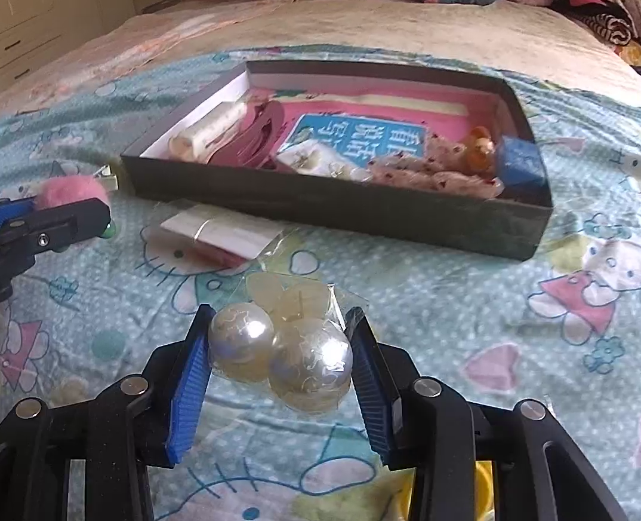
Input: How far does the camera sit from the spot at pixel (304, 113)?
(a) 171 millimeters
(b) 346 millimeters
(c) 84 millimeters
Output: b
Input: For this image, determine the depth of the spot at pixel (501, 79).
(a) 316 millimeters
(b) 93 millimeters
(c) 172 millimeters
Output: a
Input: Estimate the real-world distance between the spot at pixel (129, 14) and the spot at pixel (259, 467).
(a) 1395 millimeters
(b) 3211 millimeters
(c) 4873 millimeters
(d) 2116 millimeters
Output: b
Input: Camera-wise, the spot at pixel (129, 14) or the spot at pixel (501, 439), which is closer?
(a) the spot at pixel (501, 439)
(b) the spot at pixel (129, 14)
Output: a
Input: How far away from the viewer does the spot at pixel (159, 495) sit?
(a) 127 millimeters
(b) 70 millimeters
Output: a
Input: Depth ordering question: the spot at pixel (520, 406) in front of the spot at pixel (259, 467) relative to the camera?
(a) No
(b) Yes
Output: b
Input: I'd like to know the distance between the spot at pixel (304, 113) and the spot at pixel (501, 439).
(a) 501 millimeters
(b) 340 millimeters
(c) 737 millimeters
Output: b
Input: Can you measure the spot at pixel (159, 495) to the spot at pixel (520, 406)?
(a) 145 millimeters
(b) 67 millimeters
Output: a
